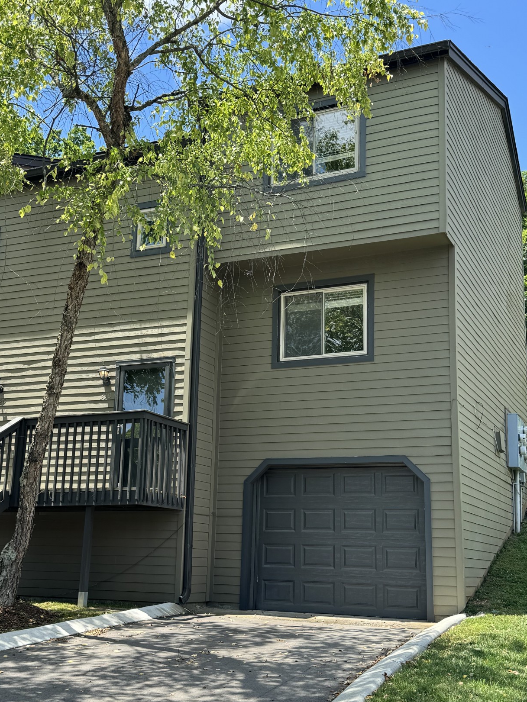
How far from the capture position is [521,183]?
18.0 m

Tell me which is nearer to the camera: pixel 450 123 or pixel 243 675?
pixel 243 675

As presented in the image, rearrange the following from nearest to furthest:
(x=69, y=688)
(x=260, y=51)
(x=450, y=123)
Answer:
(x=69, y=688), (x=260, y=51), (x=450, y=123)

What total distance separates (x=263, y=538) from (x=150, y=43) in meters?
7.03

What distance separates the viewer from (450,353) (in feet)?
35.2

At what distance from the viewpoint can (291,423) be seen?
1164 centimetres

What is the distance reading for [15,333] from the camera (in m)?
13.4

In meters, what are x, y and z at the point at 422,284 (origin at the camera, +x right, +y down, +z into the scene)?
(2.22, -0.92, 11.16)

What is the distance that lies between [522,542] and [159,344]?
6.81 m

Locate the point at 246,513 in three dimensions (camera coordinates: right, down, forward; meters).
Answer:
(-0.26, 2.39, 11.67)

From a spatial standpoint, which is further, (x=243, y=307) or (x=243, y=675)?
(x=243, y=307)

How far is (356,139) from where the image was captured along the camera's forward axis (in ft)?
38.1

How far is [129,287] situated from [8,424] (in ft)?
9.60

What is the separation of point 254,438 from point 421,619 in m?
3.47

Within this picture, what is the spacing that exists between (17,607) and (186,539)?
2785 mm

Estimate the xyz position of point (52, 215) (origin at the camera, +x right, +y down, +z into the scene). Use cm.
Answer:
(-365, -235, 1370)

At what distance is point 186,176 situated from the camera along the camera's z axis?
9348 mm

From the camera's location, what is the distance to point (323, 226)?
1141 cm

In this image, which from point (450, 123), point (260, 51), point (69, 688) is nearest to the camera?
point (69, 688)

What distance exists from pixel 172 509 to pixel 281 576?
1854 mm

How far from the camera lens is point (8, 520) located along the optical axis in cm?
1260

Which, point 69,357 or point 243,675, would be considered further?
point 69,357

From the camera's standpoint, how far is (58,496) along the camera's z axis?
11.0 m
